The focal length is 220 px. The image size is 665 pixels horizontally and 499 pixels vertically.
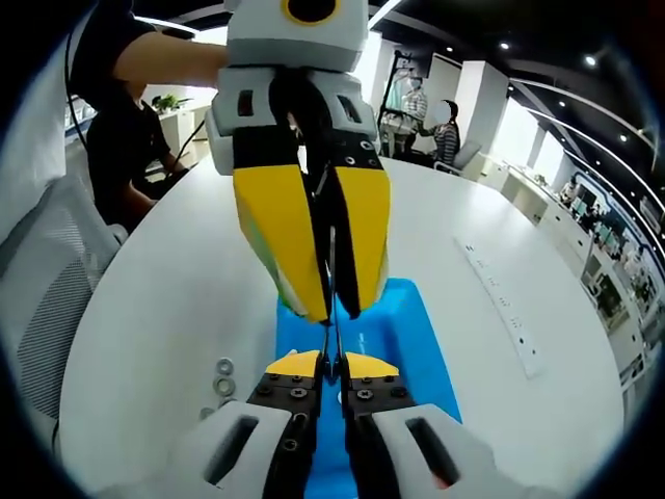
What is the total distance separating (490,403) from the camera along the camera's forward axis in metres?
0.147

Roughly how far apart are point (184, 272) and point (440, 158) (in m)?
2.193

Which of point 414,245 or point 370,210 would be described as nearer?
point 370,210

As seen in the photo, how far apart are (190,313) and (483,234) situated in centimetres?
55.2

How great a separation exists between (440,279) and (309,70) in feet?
0.942

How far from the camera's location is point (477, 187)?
0.725 metres

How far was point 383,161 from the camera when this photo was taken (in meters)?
0.663

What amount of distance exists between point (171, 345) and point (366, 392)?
0.188 meters

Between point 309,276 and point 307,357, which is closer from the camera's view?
point 309,276

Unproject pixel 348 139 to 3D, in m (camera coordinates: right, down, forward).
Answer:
(0.006, -0.045, 0.078)

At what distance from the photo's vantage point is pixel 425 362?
15.3 cm

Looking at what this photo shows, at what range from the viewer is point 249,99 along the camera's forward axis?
72mm

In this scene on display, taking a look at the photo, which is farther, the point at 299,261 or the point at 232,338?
the point at 232,338

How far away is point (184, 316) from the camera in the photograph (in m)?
0.179

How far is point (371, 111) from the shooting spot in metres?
0.092

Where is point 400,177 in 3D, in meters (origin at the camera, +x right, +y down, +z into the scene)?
(0.187, -0.216, 0.570)

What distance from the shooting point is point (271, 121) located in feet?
0.232

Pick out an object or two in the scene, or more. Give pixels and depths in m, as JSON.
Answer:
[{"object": "container", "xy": [405, 333], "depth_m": 0.188}]
